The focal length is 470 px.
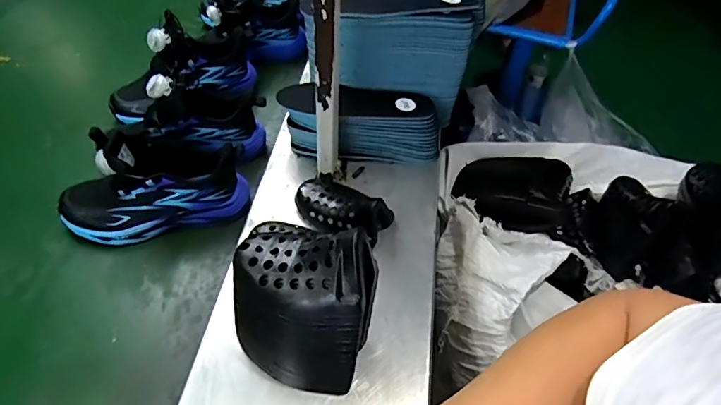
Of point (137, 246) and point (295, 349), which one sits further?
point (137, 246)

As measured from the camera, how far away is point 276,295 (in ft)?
1.351

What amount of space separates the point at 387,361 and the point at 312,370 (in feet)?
0.279

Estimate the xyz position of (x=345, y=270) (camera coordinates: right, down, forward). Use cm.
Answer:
(-1.3, 5.7, 39.7)

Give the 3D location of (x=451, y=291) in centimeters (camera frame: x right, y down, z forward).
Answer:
(13.4, 13.2, 69.9)

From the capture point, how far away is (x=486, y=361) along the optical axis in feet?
2.146

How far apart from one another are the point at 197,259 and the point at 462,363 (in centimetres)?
39.7

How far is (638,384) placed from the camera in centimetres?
23.8

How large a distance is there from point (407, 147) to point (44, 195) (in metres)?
0.495

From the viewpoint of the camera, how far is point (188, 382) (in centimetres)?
47.5

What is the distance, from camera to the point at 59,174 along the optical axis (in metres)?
0.663

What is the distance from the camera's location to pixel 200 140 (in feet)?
2.090

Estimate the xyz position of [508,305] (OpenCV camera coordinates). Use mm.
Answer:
(201, 141, 645)

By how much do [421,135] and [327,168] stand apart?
14.0 centimetres

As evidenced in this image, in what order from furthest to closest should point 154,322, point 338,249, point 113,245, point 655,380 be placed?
point 113,245 → point 154,322 → point 338,249 → point 655,380

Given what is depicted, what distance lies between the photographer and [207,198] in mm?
582

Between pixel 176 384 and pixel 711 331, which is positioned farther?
pixel 176 384

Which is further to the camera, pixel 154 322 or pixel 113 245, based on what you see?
pixel 113 245

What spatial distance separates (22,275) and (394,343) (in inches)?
17.33

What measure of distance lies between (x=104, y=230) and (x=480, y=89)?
2.921ft

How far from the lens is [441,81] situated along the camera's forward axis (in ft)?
2.138

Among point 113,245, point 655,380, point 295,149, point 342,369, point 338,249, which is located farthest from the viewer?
point 295,149

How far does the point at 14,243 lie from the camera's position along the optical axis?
1.929 feet
